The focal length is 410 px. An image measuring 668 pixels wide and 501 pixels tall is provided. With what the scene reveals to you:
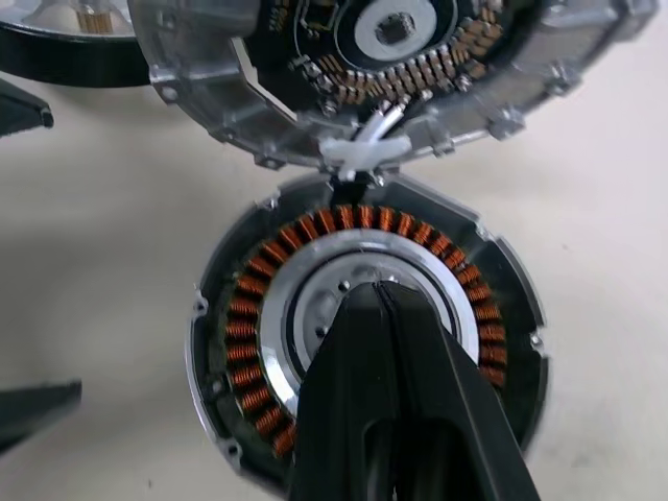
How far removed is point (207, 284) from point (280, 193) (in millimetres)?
33

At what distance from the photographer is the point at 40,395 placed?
0.242 feet

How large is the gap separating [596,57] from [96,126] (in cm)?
15.5

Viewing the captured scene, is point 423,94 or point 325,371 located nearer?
point 325,371

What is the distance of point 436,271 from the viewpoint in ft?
0.40

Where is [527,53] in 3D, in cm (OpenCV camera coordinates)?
(4.2, -4.3, 8.7)

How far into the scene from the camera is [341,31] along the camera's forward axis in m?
0.08

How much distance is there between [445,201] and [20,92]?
12.4cm

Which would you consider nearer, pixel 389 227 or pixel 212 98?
pixel 212 98

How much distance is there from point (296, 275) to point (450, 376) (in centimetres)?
6.1

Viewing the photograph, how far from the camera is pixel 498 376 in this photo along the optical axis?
115mm

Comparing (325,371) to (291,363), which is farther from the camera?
(291,363)

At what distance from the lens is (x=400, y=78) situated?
0.09m

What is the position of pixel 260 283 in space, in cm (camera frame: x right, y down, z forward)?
(-2.0, 0.9, 11.5)

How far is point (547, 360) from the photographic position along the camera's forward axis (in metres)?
0.11

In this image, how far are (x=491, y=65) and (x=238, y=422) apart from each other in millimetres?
102

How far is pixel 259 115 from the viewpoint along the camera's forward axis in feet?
0.31

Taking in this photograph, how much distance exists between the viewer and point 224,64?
0.258ft

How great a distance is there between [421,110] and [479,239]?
0.150 feet

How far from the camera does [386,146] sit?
0.11 m

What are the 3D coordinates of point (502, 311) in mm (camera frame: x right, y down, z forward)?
(51, 17, 122)
